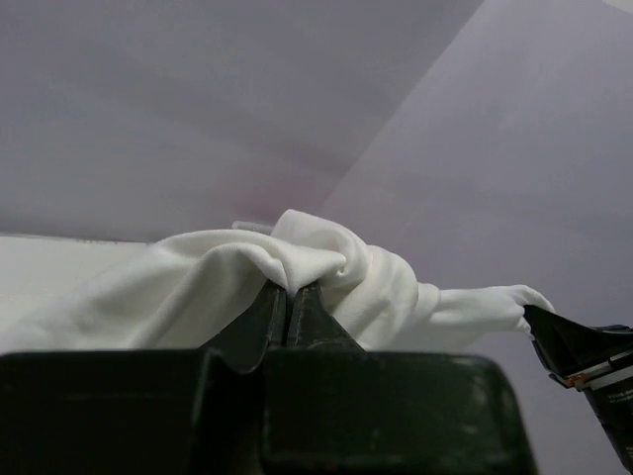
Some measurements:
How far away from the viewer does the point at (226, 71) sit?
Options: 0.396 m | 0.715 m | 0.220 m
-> 0.715 m
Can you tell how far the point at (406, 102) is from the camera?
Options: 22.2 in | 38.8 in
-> 38.8 in
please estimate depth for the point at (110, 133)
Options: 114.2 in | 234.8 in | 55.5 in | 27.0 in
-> 27.0 in
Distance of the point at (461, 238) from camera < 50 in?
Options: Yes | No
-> Yes
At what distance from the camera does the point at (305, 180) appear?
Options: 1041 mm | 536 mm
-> 1041 mm
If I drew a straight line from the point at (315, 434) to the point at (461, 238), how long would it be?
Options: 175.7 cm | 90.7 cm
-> 90.7 cm
